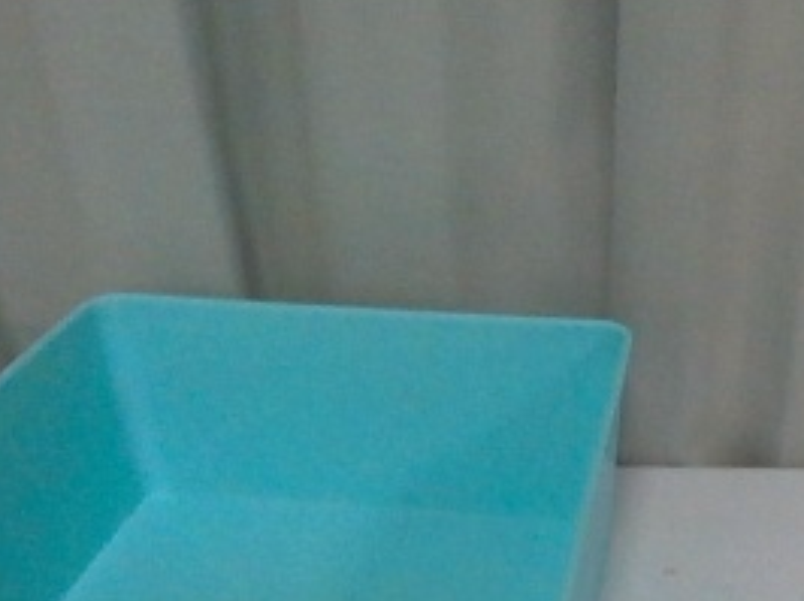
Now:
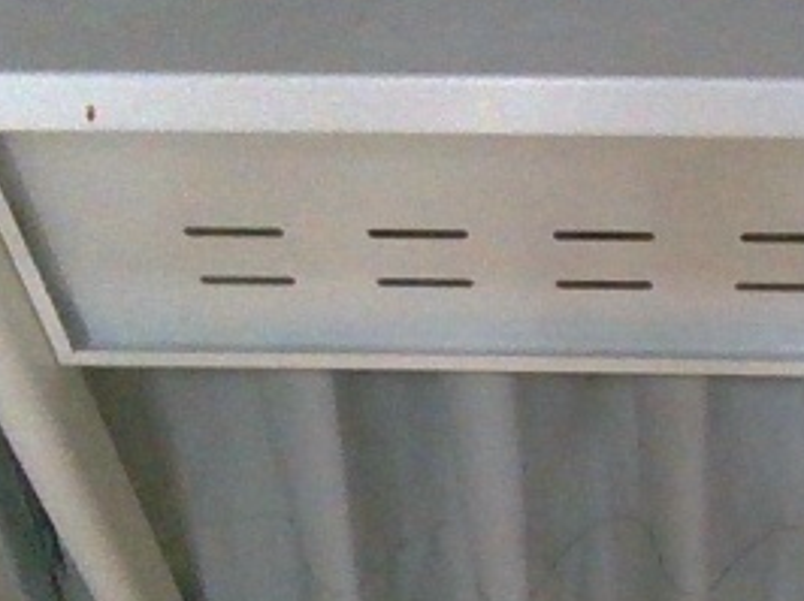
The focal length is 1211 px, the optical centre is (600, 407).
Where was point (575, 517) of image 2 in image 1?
hidden
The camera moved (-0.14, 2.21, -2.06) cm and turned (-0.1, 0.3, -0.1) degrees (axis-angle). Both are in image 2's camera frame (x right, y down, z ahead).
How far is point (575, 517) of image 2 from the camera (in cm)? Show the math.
Match in image 1: hidden, so can't triangulate
Depth: about 74.1 cm
